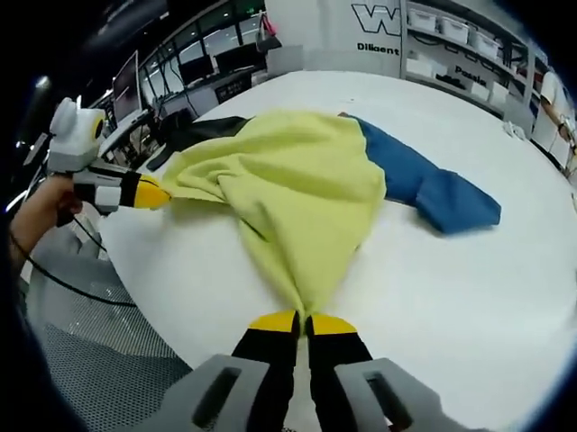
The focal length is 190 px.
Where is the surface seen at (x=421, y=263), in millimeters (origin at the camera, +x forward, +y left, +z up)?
(149, -114, -35)

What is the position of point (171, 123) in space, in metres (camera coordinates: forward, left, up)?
(1.747, 1.611, 1.291)

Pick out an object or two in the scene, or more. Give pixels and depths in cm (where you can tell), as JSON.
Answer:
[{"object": "metal mesh floor", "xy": [99, 360]}, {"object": "blue cloth", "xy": [424, 179], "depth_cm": 19.8}, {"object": "garment", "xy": [288, 184], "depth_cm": 20.0}]

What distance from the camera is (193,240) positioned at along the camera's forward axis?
0.658 ft

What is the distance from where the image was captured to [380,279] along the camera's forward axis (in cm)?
14.8

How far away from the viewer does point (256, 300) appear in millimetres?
153

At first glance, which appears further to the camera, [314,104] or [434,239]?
[314,104]

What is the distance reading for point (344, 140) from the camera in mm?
245

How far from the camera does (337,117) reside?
0.842ft

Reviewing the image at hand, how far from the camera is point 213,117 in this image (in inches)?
18.68

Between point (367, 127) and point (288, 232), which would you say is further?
point (367, 127)

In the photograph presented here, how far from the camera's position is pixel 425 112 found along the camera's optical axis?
1.167 ft

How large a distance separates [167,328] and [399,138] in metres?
0.430

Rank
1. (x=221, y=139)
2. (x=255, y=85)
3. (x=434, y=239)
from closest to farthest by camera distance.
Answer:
(x=434, y=239), (x=221, y=139), (x=255, y=85)

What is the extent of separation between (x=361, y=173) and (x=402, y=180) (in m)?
0.066

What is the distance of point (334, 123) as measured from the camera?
0.257 meters

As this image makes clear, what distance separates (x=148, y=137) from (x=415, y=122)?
4.109 meters

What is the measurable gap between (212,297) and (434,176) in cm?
29.0
